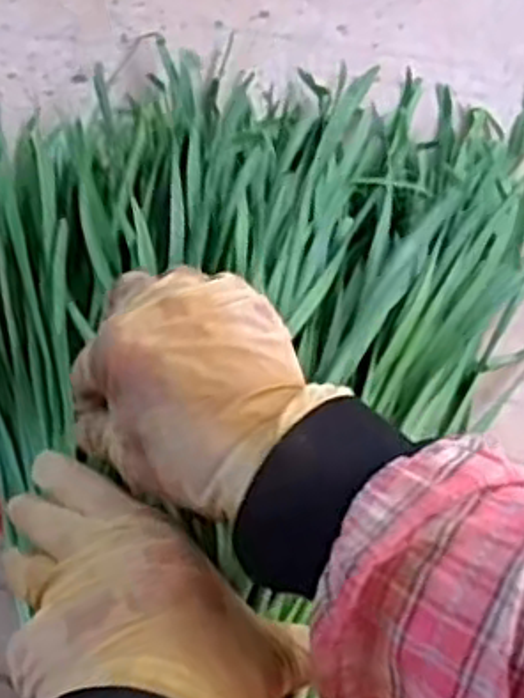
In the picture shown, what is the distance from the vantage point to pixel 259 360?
1.239 feet

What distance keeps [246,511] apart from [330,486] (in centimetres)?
2.9

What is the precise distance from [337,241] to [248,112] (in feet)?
0.537

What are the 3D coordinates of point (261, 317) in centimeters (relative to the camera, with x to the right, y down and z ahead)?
(0.0, -1.2, 39.9)

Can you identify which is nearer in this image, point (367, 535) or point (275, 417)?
point (367, 535)

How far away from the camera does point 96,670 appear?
32.2cm

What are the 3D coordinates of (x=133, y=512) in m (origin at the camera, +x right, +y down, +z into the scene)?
(-0.048, 0.061, 0.382)

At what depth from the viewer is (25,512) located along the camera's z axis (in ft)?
1.397

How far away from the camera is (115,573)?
359 mm

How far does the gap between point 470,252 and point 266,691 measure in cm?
27.6

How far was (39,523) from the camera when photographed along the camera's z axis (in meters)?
0.416

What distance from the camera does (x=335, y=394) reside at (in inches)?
14.54

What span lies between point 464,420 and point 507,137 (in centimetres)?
23.4

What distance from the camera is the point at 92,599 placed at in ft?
1.162

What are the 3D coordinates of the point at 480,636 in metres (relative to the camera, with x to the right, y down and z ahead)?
(0.062, 0.082, 0.296)

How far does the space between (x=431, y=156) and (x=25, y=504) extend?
35.2 cm

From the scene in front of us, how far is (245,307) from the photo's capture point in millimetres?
397

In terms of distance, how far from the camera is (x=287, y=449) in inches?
13.40

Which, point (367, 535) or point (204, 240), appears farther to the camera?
point (204, 240)

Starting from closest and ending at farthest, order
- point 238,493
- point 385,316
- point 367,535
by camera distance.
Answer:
point 367,535 → point 238,493 → point 385,316

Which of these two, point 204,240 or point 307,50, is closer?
point 204,240

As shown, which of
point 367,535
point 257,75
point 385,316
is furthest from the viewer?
point 257,75

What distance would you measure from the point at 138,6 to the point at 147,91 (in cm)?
9.1
